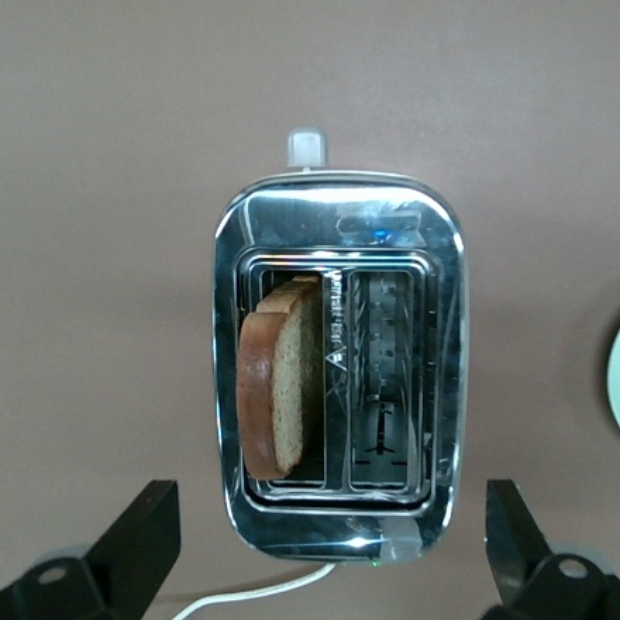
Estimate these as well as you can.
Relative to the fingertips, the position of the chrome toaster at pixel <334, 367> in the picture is higher.
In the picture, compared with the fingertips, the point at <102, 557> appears lower.
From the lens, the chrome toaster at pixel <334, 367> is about 0.329 meters away.
